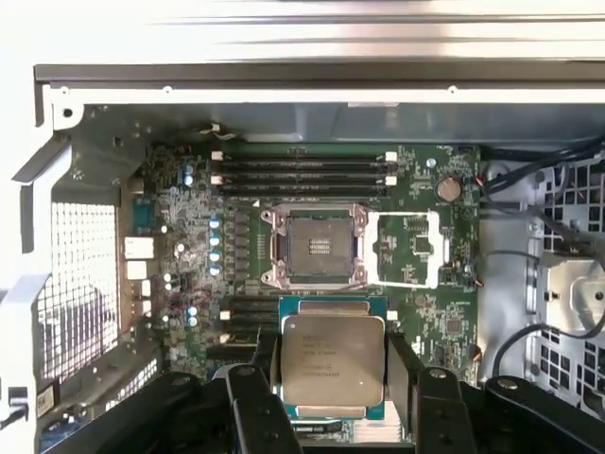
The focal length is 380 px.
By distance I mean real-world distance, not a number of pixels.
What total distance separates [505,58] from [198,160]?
24.3cm

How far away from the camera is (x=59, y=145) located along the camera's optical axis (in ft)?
0.626

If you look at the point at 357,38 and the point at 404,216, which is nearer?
the point at 357,38

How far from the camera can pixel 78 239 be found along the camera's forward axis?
246 mm

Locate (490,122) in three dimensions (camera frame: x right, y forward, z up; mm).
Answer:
(135, 268, 79)

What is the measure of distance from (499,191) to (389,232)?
0.115 metres

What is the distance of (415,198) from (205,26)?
22.4 cm

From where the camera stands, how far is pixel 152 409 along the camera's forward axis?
0.090m

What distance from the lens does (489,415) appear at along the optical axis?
0.105 m

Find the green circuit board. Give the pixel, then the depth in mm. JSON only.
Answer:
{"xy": [188, 254], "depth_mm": 330}

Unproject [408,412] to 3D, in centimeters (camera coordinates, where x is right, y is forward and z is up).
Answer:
(3.3, 11.7, -5.7)

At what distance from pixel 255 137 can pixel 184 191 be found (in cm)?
7.9

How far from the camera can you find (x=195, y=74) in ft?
0.585

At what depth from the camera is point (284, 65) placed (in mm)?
178

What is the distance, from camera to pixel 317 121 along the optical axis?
0.264 m

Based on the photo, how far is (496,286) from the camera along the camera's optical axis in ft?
1.148

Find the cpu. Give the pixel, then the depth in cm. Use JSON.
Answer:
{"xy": [334, 357], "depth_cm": 15.5}

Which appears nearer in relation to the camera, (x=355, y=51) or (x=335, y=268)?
(x=355, y=51)

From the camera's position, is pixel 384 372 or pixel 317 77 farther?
pixel 317 77
